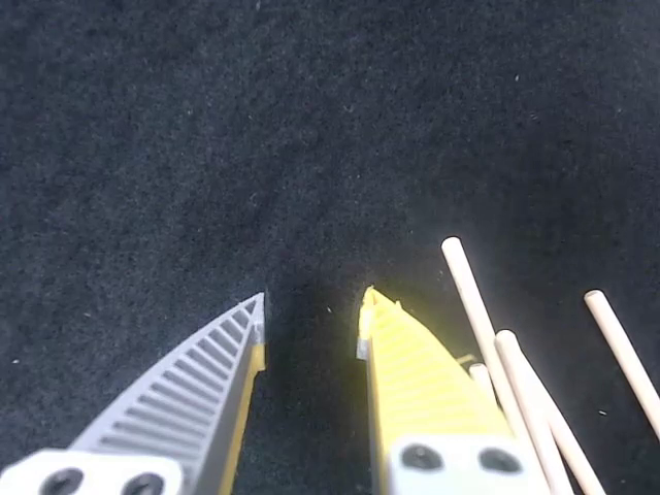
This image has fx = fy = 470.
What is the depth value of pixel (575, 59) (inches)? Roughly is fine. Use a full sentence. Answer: The depth of pixel (575, 59) is 6 in.
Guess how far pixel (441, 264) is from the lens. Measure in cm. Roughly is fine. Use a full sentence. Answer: Pixel (441, 264) sits 14 cm from the camera.
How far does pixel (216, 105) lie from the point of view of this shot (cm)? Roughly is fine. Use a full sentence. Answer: From the viewpoint of this photo, pixel (216, 105) is 14 cm away.
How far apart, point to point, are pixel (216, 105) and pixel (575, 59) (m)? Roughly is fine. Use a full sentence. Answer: A string stretched from pixel (216, 105) to pixel (575, 59) would measure 0.11 m.
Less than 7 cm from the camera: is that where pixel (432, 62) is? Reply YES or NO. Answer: NO.
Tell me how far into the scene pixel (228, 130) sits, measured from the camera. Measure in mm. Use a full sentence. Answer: Pixel (228, 130) is at a depth of 138 mm.
